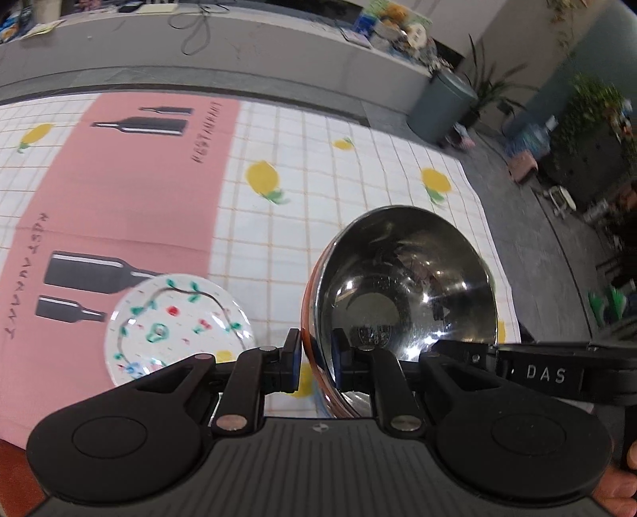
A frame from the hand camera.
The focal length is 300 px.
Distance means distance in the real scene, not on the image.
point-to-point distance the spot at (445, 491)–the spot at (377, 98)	174 centimetres
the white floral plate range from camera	26 centimetres
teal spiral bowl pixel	Not visible
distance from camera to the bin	128 centimetres
